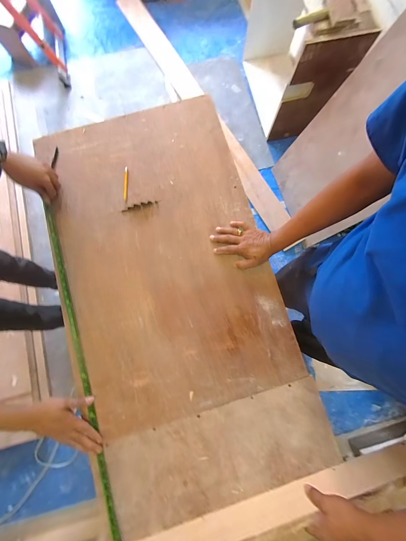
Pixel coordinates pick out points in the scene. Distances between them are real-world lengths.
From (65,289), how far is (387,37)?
141.3 cm

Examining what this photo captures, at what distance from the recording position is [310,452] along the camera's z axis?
557mm

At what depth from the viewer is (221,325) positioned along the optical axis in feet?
1.990

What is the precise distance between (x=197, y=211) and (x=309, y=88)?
3.776ft

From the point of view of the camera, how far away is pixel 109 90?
5.387 ft

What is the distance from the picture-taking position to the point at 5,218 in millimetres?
1379

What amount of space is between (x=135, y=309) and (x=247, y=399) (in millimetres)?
388

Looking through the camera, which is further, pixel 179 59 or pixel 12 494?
pixel 179 59

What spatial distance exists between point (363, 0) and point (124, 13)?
1.733 m

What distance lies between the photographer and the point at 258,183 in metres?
1.472

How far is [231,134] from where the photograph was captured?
5.106 ft

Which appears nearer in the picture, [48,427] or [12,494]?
[48,427]

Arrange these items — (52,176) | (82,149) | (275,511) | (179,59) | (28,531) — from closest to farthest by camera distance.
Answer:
(275,511)
(52,176)
(82,149)
(28,531)
(179,59)

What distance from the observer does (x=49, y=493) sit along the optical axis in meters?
1.163

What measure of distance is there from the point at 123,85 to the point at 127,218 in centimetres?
164.9

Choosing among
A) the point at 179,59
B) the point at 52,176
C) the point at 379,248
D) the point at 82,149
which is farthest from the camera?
the point at 179,59

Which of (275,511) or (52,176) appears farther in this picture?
(52,176)

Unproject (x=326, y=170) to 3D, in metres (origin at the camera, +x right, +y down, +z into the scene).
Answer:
(0.659, -0.533, 1.150)

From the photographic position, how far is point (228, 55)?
170.2 centimetres

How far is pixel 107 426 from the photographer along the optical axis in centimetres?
55.6

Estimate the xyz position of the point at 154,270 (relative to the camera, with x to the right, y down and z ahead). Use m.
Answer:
(-0.140, 0.000, 0.623)

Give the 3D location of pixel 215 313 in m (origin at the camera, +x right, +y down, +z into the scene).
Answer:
(0.034, 0.123, 0.613)

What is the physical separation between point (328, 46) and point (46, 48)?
179.1cm
